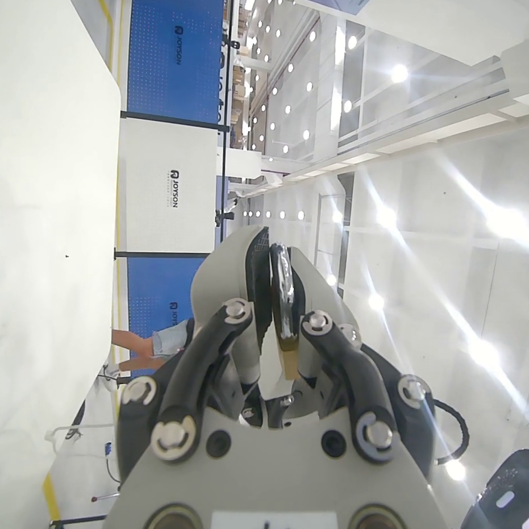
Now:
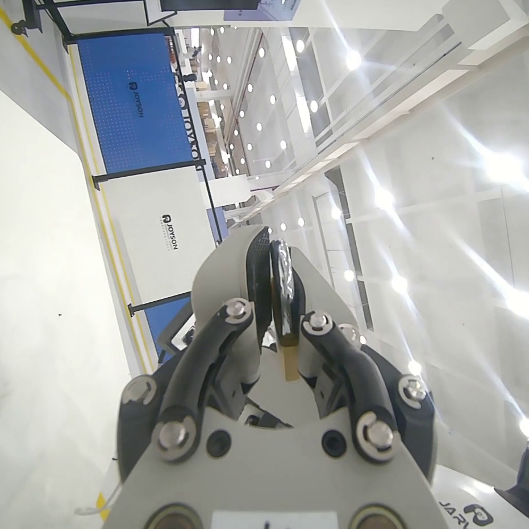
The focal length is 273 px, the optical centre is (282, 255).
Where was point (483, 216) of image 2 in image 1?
[475, 262]
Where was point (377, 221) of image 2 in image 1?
[373, 236]
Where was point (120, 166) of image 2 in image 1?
[142, 107]
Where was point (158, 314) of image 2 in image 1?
[140, 265]
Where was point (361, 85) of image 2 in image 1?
[399, 100]
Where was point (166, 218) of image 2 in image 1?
[174, 173]
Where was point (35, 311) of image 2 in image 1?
[46, 249]
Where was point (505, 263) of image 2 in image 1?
[481, 312]
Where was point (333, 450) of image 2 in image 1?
on the gripper
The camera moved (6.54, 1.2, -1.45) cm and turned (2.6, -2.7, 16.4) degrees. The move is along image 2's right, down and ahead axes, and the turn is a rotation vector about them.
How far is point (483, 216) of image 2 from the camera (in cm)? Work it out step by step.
Same point in image 1: (475, 262)
Lens distortion: too large to triangulate
Depth ≈ 391.4 cm
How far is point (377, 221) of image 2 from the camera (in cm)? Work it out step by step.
Same point in image 1: (373, 236)
Lens distortion: small
Without the rotation = (373, 236) rotated by (-2.6, 2.7, -16.4) degrees = (379, 221)
Parallax in x = 379 - 377 = 2 px, too small to triangulate
Depth ≈ 507.5 cm
